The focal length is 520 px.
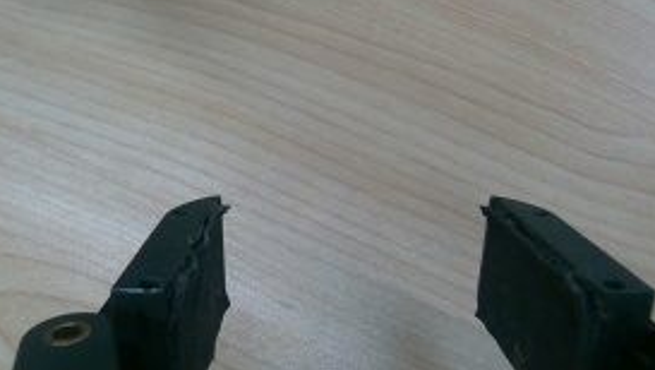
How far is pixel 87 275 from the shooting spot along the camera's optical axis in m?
0.130

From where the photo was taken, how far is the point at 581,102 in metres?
0.170

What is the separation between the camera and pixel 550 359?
3.10 inches

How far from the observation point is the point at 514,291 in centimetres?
8.9

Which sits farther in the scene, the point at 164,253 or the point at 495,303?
the point at 495,303

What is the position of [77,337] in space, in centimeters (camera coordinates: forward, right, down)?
(6.4, -3.1, 1.9)

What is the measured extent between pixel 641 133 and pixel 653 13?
56 millimetres

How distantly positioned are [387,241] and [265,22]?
8.7 cm

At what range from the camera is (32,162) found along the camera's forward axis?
0.475 feet

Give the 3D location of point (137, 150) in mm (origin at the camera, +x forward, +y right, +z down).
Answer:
(149, -55, -10)

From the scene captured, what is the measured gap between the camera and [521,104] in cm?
16.8

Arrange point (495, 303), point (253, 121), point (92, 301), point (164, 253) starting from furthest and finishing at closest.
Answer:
point (253, 121) > point (92, 301) > point (495, 303) > point (164, 253)

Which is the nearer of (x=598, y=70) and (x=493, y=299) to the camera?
(x=493, y=299)

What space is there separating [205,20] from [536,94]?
11.1 centimetres

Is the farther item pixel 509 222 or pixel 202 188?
pixel 202 188

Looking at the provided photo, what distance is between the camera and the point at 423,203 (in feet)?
0.485

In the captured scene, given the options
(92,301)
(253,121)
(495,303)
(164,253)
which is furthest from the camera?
(253,121)

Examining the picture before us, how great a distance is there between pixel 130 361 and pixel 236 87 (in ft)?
0.359

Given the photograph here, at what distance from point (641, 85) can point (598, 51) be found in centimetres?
1.8

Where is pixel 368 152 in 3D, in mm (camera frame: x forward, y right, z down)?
(155, 12, -9)

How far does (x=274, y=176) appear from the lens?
5.84 inches

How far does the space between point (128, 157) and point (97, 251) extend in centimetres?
2.9

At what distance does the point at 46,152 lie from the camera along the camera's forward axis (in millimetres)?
147
